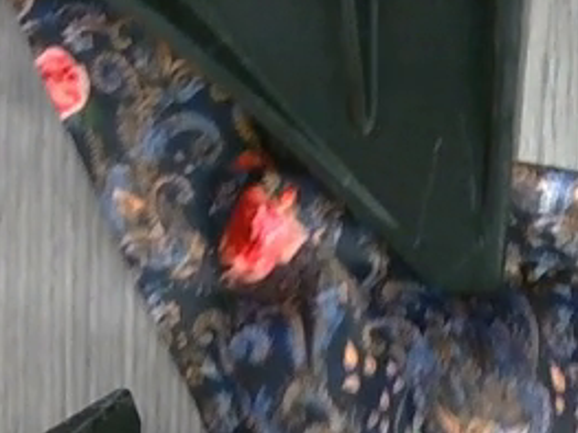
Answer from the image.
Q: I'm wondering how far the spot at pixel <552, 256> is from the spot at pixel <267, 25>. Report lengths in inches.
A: The distance is about 2.3 in.
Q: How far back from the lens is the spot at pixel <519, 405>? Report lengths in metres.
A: About 0.125 m from the camera.
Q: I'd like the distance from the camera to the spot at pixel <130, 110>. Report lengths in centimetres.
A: 16.9 cm, roughly.
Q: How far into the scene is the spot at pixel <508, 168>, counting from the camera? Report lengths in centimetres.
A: Roughly 12.7 cm from the viewpoint.
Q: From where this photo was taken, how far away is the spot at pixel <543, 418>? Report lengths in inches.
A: Its depth is about 4.9 in.
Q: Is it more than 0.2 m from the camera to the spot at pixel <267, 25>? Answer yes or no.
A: no
